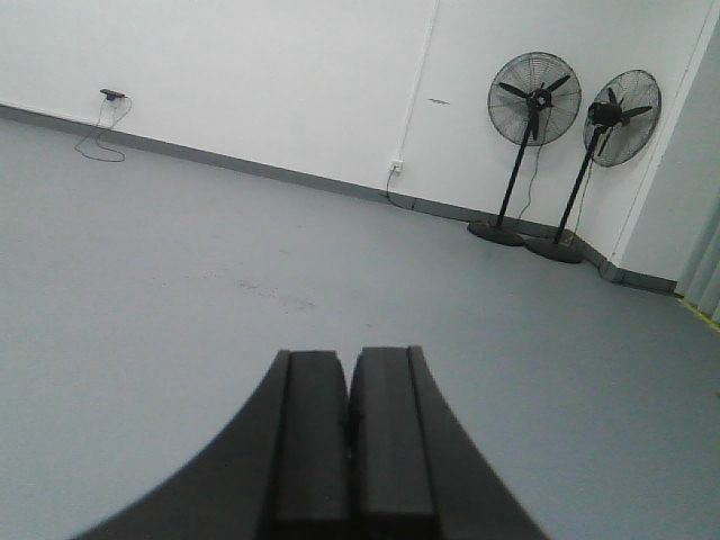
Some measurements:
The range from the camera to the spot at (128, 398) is 1.49m.
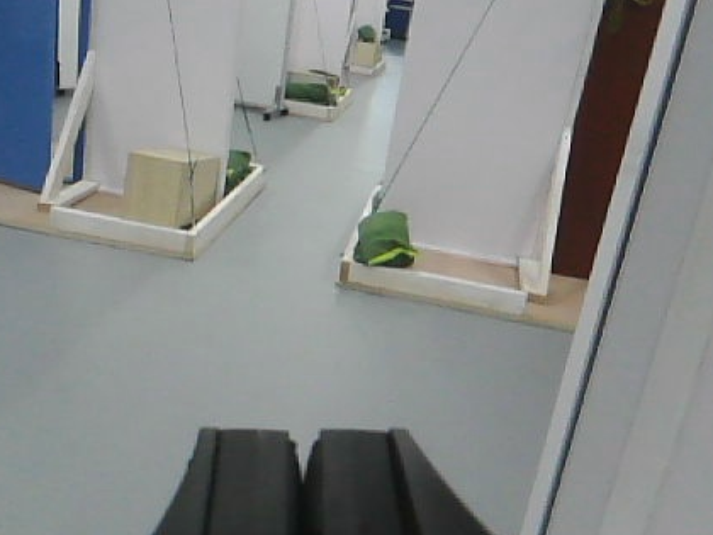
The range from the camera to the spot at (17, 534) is 1.46m.
